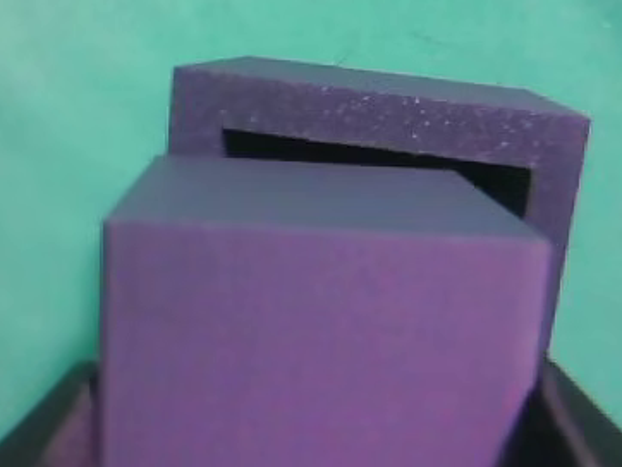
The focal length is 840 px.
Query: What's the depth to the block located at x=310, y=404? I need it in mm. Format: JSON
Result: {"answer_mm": 109}
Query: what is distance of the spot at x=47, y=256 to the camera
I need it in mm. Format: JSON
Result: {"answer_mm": 262}
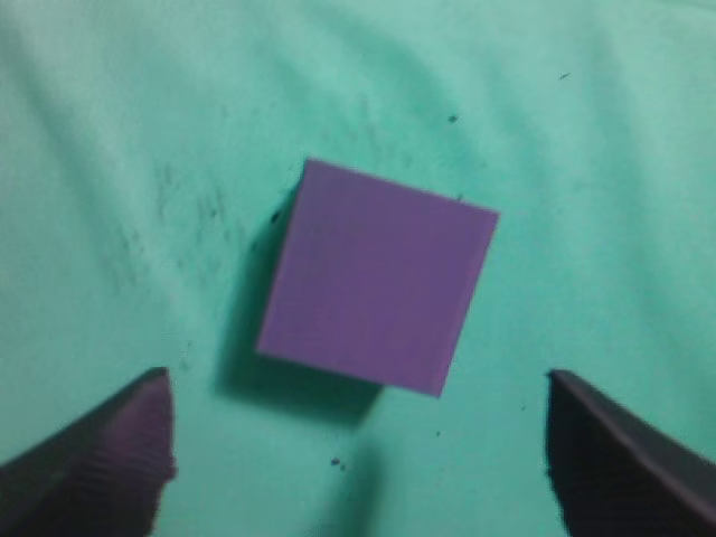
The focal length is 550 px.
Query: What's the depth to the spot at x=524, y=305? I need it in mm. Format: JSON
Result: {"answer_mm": 207}
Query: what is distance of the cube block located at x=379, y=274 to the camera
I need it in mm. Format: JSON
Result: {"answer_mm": 149}
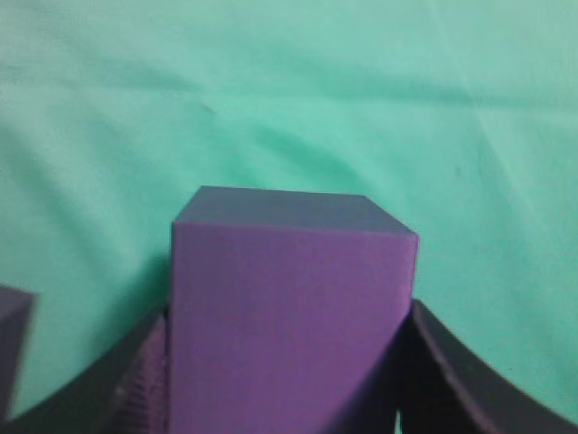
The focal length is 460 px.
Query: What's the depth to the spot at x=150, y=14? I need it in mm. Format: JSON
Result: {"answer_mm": 187}
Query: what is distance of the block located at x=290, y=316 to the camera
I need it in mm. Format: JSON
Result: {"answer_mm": 107}
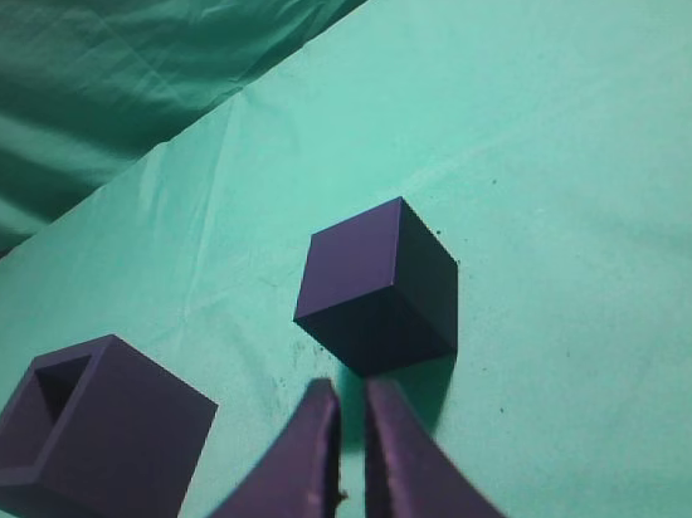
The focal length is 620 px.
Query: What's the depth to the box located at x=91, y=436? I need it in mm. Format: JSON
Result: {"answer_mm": 295}
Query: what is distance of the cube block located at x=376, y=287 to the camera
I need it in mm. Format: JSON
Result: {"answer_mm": 254}
